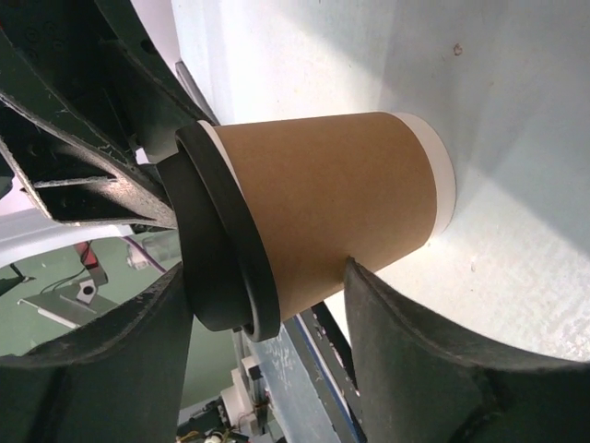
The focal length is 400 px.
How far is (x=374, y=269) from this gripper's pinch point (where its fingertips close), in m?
0.04

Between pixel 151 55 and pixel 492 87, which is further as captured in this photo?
pixel 151 55

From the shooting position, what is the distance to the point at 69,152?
0.583 ft

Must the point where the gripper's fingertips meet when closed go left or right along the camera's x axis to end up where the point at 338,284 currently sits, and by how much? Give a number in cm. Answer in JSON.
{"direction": "right", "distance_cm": 2.5}

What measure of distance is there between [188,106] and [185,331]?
0.396ft

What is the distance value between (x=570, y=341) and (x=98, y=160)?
19.1cm

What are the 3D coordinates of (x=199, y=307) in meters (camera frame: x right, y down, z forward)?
(-0.031, 0.028, 0.129)

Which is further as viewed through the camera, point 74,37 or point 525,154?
point 74,37

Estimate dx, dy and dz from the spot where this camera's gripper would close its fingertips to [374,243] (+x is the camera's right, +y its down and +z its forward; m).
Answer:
(0.038, -0.009, 0.001)

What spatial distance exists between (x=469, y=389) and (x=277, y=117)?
0.29 m

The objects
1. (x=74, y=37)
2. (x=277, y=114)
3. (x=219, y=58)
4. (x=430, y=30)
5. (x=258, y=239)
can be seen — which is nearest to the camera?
(x=258, y=239)

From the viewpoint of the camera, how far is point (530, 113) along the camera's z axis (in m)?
0.12

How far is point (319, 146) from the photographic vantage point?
0.470 feet

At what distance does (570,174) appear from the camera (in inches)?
4.69

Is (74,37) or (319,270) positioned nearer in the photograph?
(319,270)

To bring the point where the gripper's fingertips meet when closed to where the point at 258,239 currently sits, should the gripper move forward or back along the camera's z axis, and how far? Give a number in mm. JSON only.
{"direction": "back", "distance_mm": 26}

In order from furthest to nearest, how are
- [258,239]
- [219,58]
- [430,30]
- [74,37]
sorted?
[219,58], [74,37], [430,30], [258,239]

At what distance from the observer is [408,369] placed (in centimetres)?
7.7

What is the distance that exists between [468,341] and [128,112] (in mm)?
205

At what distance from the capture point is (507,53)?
0.413 feet

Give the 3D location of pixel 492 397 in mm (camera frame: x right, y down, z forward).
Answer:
(25, 22, 50)

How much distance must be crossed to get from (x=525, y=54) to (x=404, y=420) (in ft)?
0.36

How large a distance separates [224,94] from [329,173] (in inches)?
14.48

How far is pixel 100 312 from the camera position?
3.189 ft

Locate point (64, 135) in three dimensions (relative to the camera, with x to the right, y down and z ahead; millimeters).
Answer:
(-95, -35, 158)

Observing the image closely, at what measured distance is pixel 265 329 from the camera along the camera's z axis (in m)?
0.13

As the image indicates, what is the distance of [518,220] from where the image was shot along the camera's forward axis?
0.14 metres
